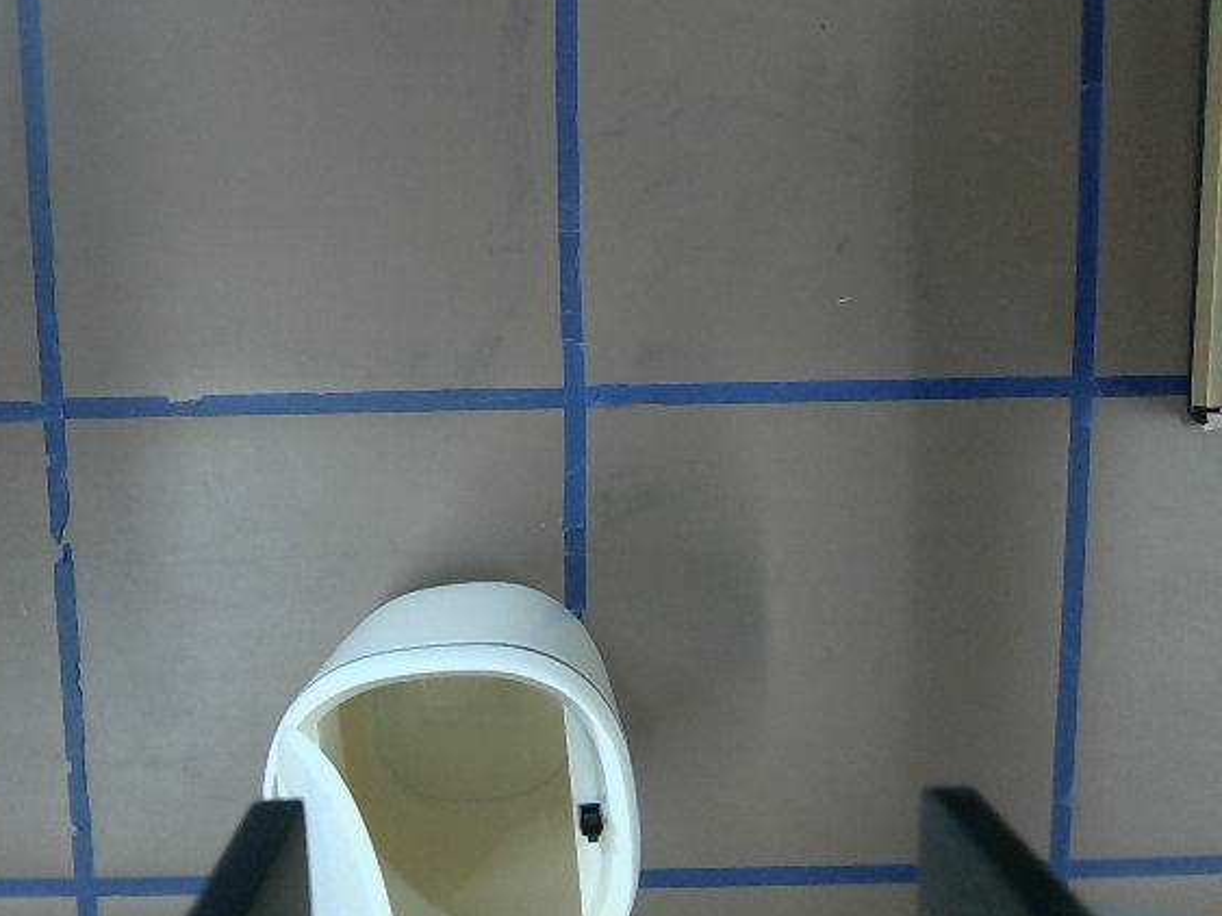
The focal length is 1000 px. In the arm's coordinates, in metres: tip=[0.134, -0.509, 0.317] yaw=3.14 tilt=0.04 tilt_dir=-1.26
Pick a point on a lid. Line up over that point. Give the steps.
Lid: at (350, 912)
Going straight down, the gripper lands at: (569, 541)
Error right in the picture ~ -0.079 m
Error up in the picture ~ -0.108 m
Picture right, in the arm's axes = (cos(yaw), sin(yaw)) = (cos(3.14), sin(3.14)) = (-1.000, 0.002)
Picture up, in the arm's axes = (-sin(yaw), cos(yaw)) = (-0.002, -1.000)
Move = error right * picture right + error up * picture up = -0.079 * (-1.000, 0.002) + (-0.108) * (-0.002, -1.000) = (0.079, 0.108) m
Goal = tip + move = (0.134, -0.509) + (0.079, 0.108) = (0.213, -0.401) m
Distance to move = sqrt(0.079**2 + 0.108**2) = 0.134 m
Lined up to begin with (within 0.02 m)? 0.134 >= 0.02, so no
